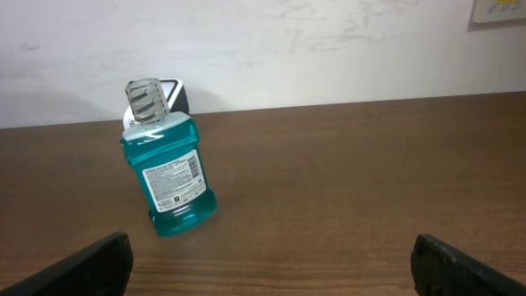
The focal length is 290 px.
quick check: the bottle at pixel [160, 141] left or right of the tool tip
left

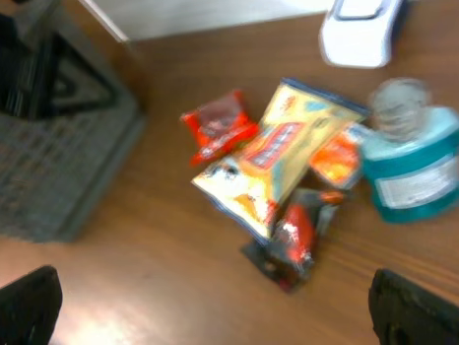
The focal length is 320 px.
quick check: the yellow wipes pack at pixel [250, 180] left or right of the tool tip
right

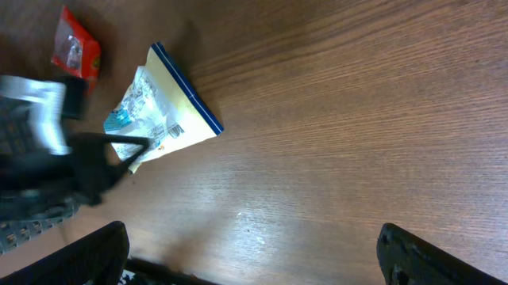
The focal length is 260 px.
quick check: the packet at pixel [161, 112] left or right of the tool tip
left

